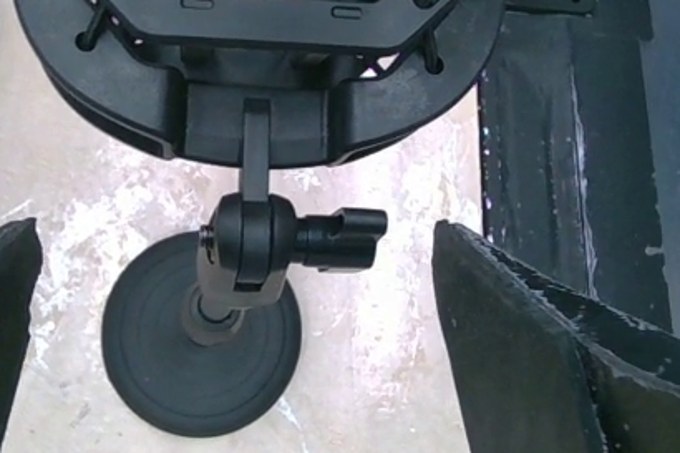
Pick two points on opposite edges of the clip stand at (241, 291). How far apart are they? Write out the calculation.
Real span ≈ 9.2 cm
Endpoints: (171, 237), (301, 338)
Apparent span = √((301 - 171)² + (338 - 237)²) = 165 px
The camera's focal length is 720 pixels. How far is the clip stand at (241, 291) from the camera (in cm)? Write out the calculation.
Depth = focal length × real span / apparent span = 720 × 9.2 / 165 = 40.1 cm
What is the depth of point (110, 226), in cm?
41.2
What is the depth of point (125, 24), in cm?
13.3
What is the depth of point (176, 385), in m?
0.378
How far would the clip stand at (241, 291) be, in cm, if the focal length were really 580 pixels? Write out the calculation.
Depth = focal length × real span / apparent span = 580 × 9.2 / 165 = 32.3 cm
